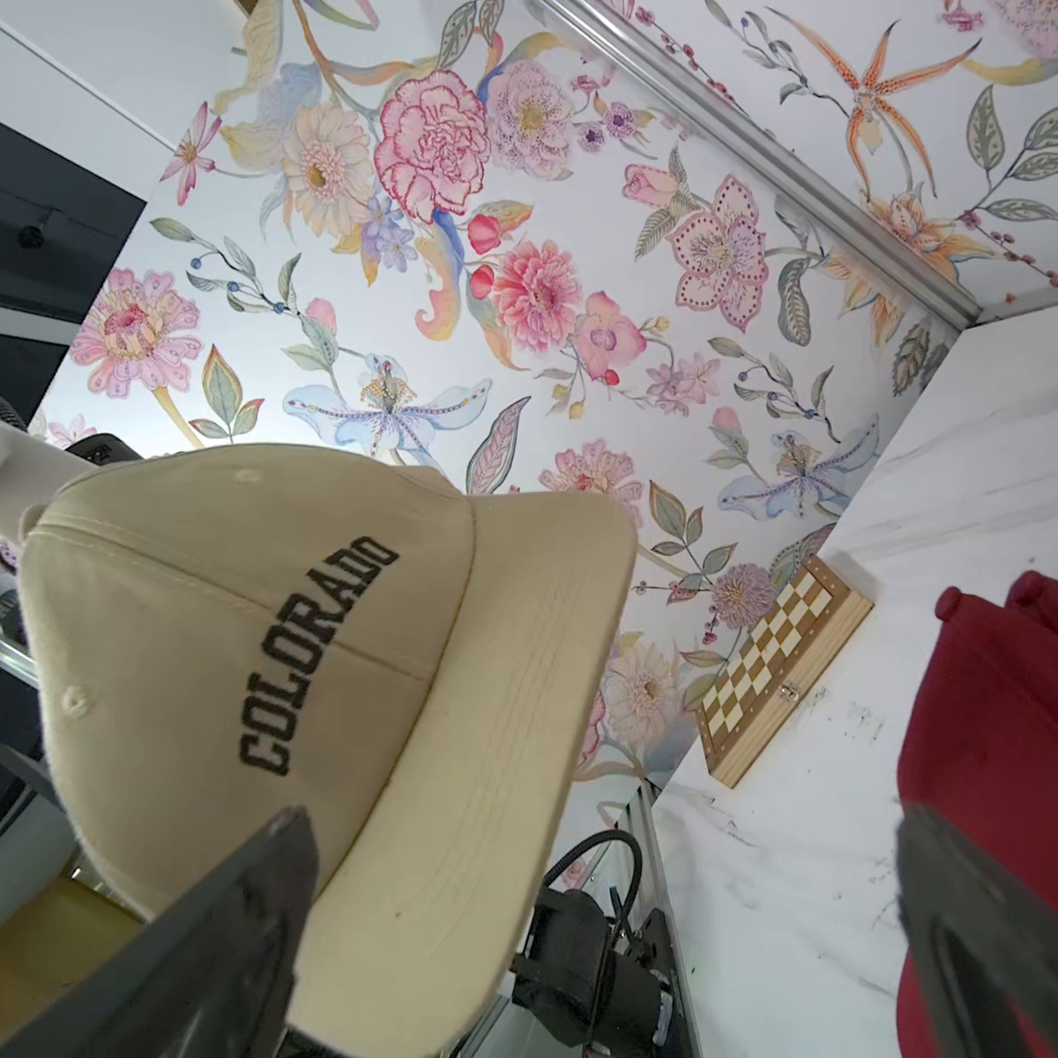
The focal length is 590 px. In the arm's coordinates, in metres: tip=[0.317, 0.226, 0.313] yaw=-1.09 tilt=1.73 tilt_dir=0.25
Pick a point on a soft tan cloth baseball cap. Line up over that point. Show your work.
Soft tan cloth baseball cap: pixel (319, 633)
Going straight down, the gripper lands: right of the image
Error right in the image ≈ -0.057 m
Error up in the image ≈ 0.095 m
Image right, in the arm's axes = (cos(yaw), sin(yaw)) = (cos(-1.09), sin(-1.09)) = (0.462, -0.887)
Image up, in the arm's axes = (-sin(yaw), cos(yaw)) = (0.887, 0.462)
Move = error right × image right + error up × image up = -0.057 × (0.462, -0.887) + 0.095 × (0.887, 0.462) = (0.058, 0.094) m
Target = tip + move = (0.317, 0.226) + (0.058, 0.094) = (0.375, 0.320) m
Distance to move = √(0.058² + 0.094²) = 0.110 m
Lined up before the move (within 0.02 m)? 0.110 ≥ 0.02, so no
